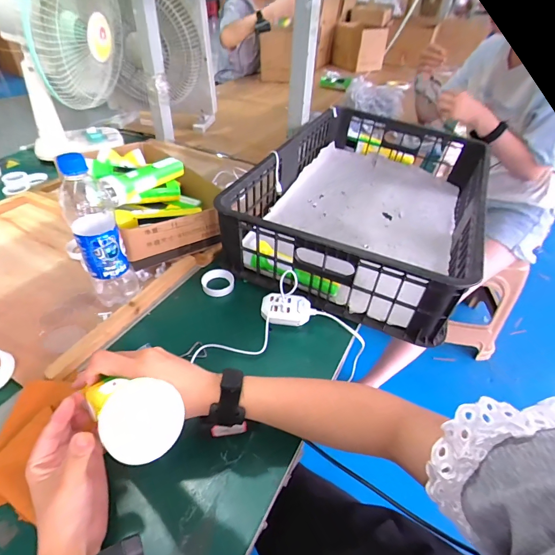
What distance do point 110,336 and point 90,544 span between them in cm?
25.8

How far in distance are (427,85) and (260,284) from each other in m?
1.007

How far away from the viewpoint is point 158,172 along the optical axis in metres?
0.658

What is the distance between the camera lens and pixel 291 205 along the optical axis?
0.792m

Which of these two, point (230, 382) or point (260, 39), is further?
point (260, 39)

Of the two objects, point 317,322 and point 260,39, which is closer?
point 317,322

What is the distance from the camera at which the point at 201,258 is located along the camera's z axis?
0.624 m

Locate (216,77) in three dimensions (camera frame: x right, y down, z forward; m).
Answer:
(-0.336, -1.104, 1.856)

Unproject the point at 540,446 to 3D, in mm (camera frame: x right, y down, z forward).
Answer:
(190, 122, 242)

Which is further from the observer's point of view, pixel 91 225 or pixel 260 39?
pixel 260 39

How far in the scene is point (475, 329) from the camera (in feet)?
4.879

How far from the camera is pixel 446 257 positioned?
27.23 inches

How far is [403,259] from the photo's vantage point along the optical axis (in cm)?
70.5

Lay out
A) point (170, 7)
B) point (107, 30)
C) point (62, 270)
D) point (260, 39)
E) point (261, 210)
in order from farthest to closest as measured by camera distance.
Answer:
point (260, 39) > point (170, 7) > point (107, 30) > point (261, 210) > point (62, 270)

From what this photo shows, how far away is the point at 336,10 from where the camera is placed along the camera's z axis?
1.987 m

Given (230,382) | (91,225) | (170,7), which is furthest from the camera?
(170,7)

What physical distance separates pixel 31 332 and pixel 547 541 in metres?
0.602

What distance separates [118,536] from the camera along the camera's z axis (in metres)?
0.322

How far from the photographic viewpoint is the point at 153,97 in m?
0.964

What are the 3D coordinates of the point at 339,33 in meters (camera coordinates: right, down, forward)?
(0.375, -1.483, 2.045)

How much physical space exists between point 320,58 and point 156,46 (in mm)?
1574

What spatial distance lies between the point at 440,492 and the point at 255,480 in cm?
19.1

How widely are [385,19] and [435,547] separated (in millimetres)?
2582
